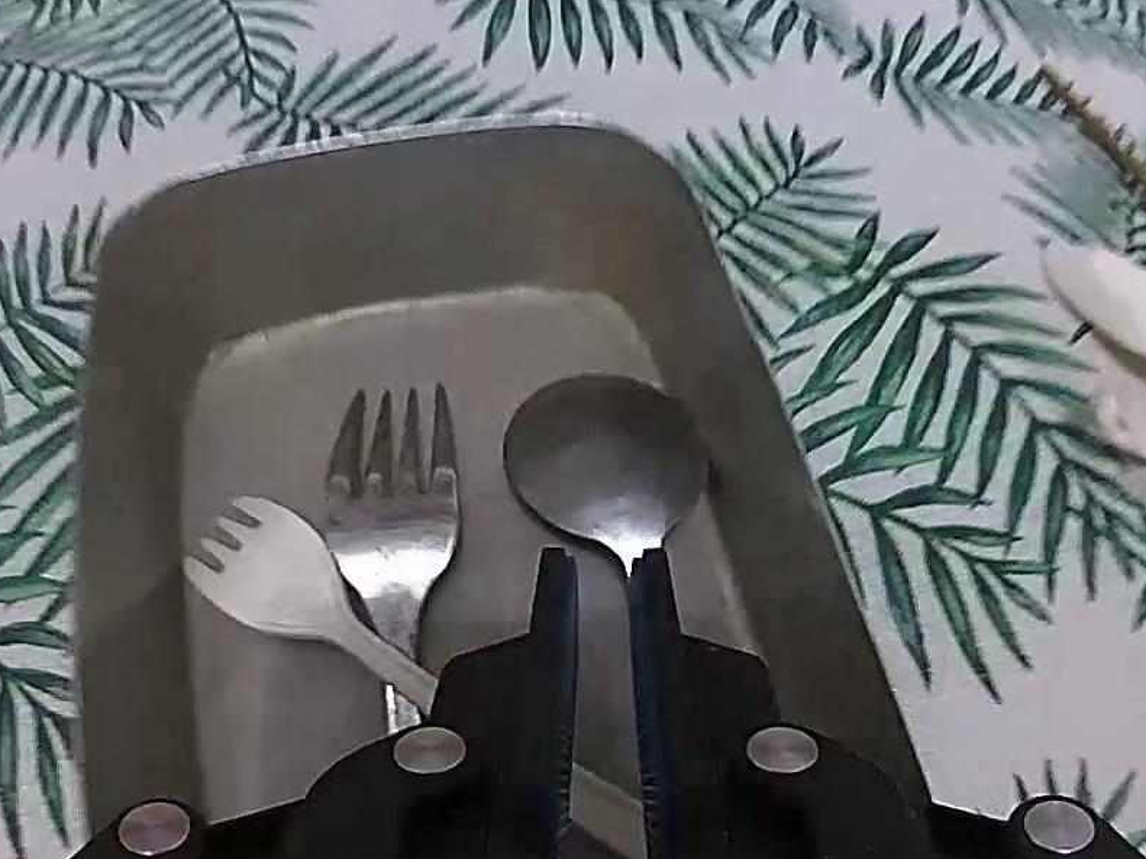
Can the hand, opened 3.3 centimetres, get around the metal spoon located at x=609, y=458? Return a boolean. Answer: false
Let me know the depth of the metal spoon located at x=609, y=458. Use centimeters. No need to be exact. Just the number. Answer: 19
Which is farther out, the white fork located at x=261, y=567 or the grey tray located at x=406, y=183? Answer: grey tray
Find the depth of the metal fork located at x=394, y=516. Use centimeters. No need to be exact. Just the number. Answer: 18
